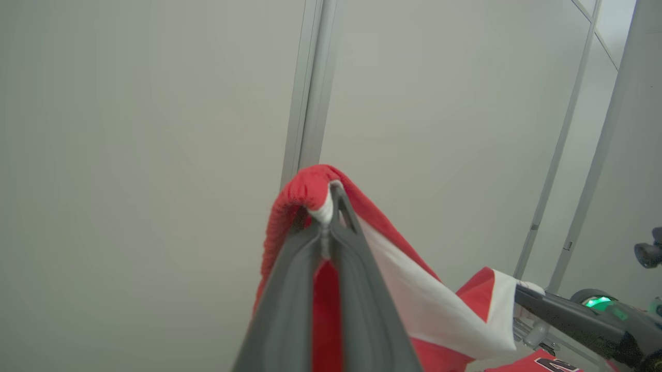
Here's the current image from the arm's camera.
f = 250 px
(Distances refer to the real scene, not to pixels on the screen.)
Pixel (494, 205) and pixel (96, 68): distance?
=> approximately 960 mm
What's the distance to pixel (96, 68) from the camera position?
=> approximately 293 mm
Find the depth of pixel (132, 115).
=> approximately 321 mm
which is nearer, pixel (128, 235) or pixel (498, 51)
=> pixel (128, 235)
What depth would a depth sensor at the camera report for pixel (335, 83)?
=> approximately 450 mm
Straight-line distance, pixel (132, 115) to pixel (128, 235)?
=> approximately 166 mm
